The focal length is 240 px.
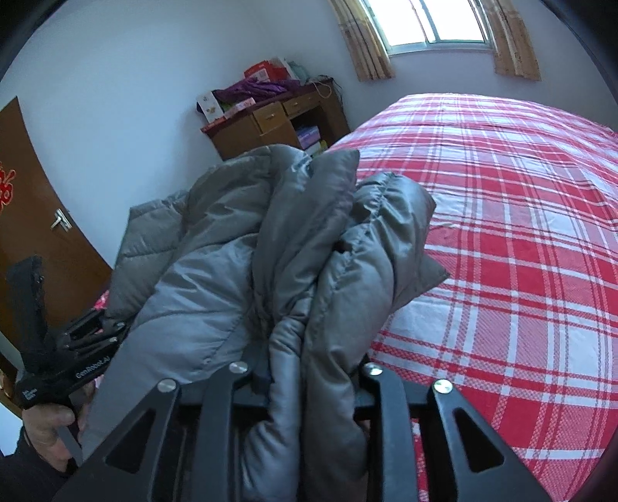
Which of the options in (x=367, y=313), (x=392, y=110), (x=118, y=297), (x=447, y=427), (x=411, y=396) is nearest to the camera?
(x=447, y=427)

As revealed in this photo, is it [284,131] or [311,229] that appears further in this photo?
[284,131]

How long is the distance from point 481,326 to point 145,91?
2091mm

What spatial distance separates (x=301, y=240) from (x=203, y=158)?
1.936 m

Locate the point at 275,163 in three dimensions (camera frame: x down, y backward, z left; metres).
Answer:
(-0.077, -0.169, 0.019)

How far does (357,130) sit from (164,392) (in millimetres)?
749

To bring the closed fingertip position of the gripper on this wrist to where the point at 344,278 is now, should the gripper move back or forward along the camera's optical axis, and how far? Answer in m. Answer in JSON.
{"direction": "back", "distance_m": 0.029}

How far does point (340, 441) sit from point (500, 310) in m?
0.164

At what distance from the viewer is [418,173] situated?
1.025 feet

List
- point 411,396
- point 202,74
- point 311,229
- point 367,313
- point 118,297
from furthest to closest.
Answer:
point 202,74 → point 118,297 → point 311,229 → point 367,313 → point 411,396

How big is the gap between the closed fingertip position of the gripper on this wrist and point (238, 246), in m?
0.062

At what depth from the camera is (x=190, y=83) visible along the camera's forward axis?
1.360m

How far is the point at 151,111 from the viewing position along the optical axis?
1.215 metres

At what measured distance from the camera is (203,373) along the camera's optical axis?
0.311 ft

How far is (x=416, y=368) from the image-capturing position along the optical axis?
0.143 meters

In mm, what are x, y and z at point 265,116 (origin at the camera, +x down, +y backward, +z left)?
(-994, -1366, 242)

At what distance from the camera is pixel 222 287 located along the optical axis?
123mm

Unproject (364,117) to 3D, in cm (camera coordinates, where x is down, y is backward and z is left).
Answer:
(-143.8, -194.9, -61.0)

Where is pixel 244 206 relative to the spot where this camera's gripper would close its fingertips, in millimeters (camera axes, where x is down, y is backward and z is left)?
(-77, -32, 42)

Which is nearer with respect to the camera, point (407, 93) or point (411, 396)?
point (411, 396)

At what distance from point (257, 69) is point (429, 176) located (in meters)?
2.160

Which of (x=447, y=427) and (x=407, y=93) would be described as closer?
(x=447, y=427)

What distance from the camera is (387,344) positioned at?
166 mm

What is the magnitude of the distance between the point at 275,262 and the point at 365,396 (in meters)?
0.077

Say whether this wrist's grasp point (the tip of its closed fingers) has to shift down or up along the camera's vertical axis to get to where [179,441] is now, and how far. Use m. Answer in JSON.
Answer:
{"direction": "down", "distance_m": 0.020}

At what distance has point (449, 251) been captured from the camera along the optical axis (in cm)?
19.9

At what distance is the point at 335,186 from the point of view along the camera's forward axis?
124mm
